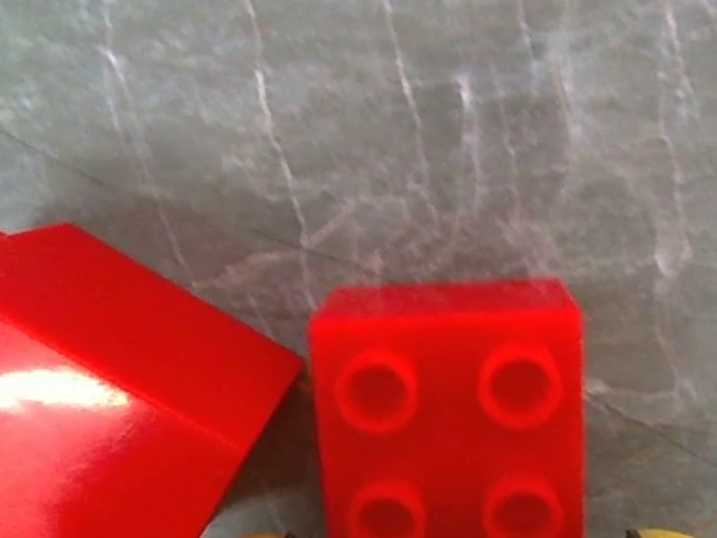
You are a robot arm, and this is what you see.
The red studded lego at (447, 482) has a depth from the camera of 8.1 cm.
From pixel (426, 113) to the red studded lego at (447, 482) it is 4.7 cm.
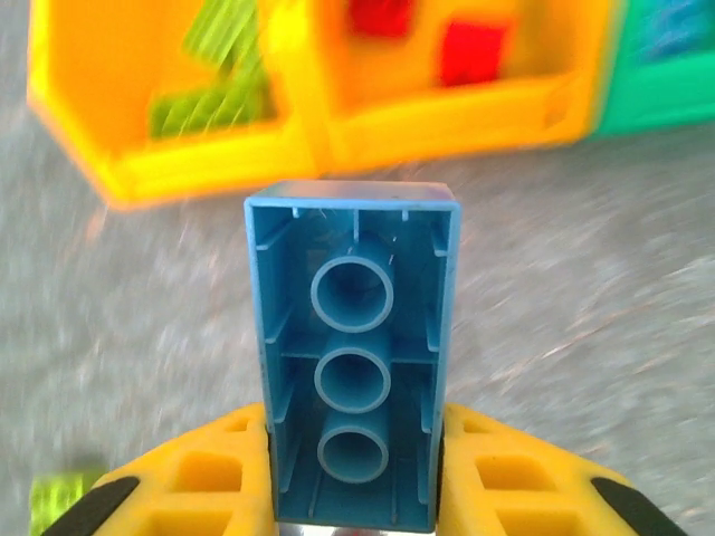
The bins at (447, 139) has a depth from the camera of 19.9 cm.
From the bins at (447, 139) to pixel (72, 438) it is 27.1 cm.
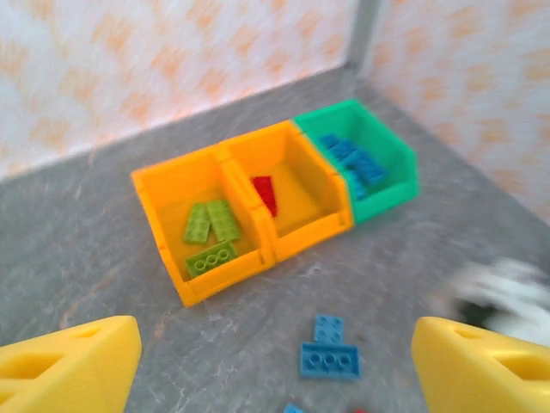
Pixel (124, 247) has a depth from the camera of 46.0 cm.
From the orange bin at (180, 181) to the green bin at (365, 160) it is 28.8 cm.
